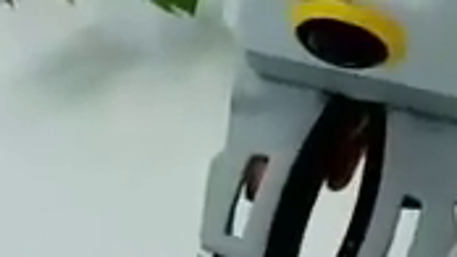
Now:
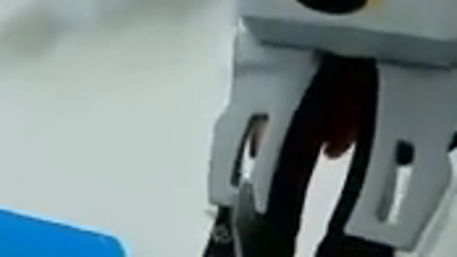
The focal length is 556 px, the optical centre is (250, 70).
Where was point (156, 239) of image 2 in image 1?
out of view
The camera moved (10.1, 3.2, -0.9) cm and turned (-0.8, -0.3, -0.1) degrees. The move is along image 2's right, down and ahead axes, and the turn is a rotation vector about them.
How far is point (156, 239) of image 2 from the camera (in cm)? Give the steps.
In image 1: out of view, so can't triangulate
Depth by eye ≈ 31.6 cm
